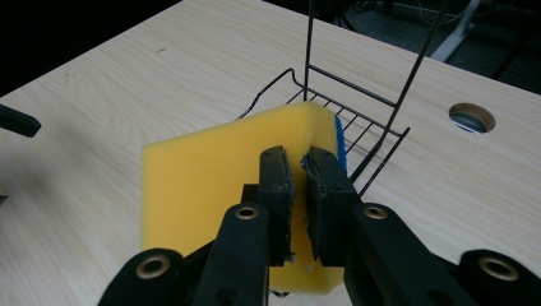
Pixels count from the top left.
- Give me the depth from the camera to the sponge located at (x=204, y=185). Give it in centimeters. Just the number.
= 14.5
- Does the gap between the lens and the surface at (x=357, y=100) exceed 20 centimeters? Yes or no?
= yes
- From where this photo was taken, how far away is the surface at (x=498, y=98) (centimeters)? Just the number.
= 34.7
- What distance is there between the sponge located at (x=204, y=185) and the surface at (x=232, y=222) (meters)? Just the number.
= 0.080
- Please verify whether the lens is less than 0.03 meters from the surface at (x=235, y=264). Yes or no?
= no
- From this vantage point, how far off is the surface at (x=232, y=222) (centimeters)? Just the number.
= 6.9
